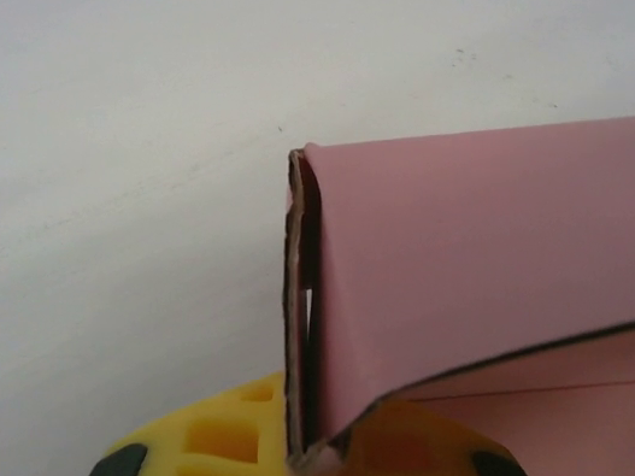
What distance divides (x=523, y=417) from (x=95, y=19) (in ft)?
1.014

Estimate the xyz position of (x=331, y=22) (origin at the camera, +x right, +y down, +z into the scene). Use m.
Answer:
(0.008, -0.126, 0.272)

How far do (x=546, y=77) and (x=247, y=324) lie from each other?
0.189 m

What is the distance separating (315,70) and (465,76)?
0.251 feet

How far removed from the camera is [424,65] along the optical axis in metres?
0.242

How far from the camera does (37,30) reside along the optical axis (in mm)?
281

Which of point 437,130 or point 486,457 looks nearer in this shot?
point 486,457

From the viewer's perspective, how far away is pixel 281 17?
10.90 inches

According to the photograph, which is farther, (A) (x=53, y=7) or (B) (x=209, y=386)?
(A) (x=53, y=7)

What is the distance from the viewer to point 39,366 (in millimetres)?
155

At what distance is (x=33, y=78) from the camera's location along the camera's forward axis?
0.252 m

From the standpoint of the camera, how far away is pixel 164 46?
0.868 feet

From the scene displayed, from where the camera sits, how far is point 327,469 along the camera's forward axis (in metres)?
0.061

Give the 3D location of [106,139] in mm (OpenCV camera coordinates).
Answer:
(-99, -47, 220)

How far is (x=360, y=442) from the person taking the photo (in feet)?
0.228

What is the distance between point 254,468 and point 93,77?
9.76 inches

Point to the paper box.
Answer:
(511, 248)

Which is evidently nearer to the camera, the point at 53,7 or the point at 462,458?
the point at 462,458
